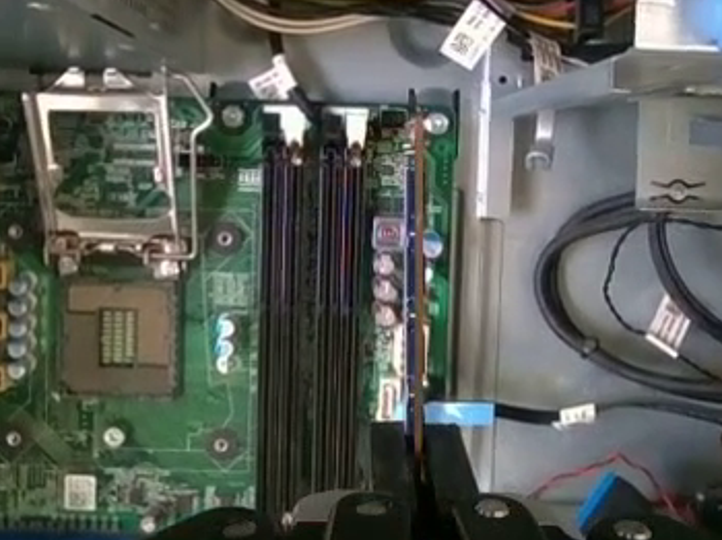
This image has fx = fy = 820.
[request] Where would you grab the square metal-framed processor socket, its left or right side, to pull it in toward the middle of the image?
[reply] right
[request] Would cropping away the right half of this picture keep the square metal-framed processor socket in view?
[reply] yes
